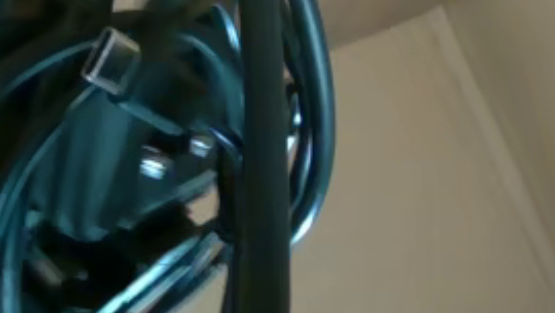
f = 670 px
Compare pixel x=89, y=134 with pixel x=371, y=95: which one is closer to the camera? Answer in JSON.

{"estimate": "pixel x=89, y=134"}

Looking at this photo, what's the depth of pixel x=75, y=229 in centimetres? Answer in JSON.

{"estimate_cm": 15.4}

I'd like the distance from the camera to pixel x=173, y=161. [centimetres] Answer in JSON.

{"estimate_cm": 16.5}

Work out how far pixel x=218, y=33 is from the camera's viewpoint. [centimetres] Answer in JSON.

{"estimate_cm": 15.8}

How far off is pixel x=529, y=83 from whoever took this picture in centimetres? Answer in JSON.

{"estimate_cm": 90.6}

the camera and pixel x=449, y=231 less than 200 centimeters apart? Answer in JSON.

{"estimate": true}

